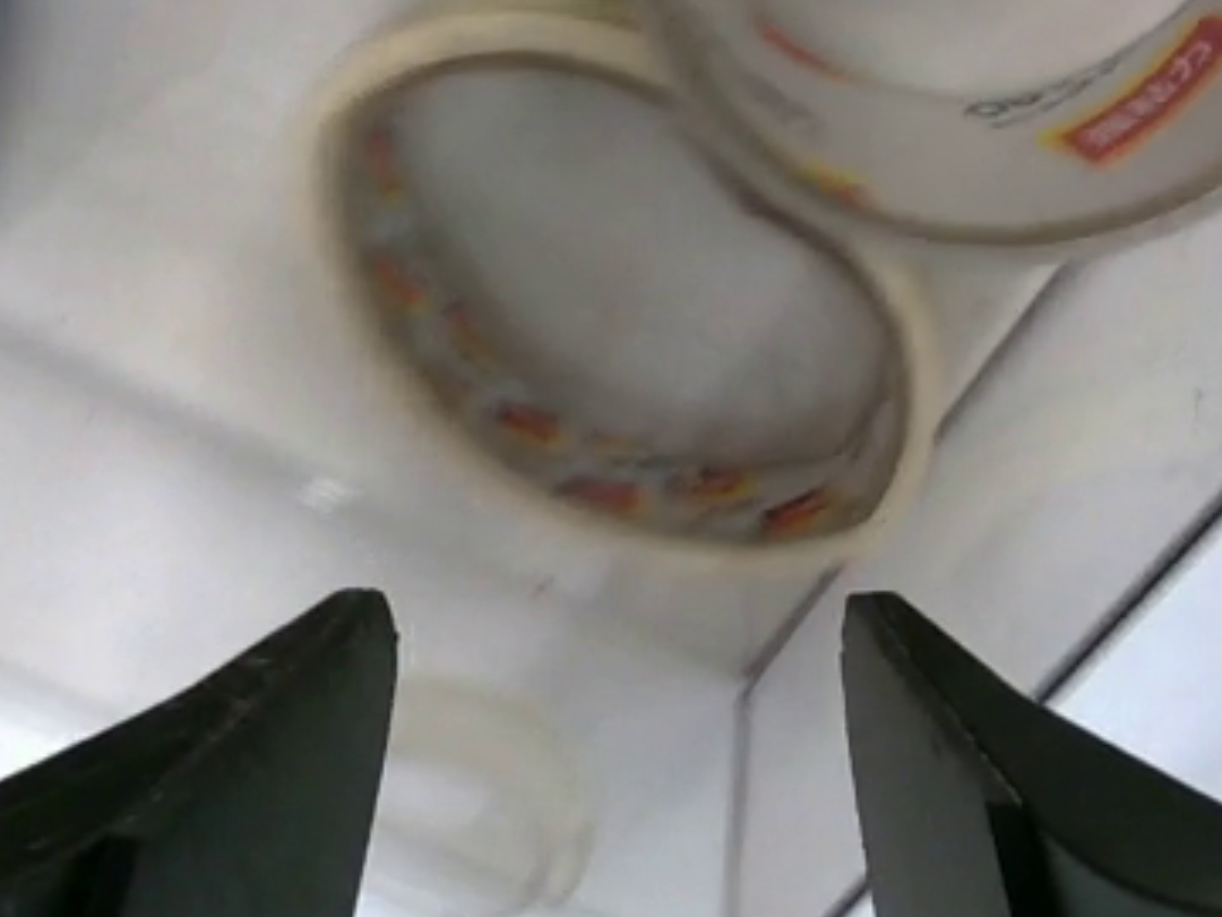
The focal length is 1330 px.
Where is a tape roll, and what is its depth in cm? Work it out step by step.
Position in the image: (544, 385)
Edges: (353, 49), (864, 542)
Span in the image = sqrt((864 - 353)^2 + (542 - 49)^2) = 710 px
True span ≈ 11.3 cm
Depth = focal length * true span / span in the image = 1330 * 11.3 / 710 = 21.2 cm
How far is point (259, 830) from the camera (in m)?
0.10
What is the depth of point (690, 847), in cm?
28.8
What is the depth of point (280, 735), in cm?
10.8
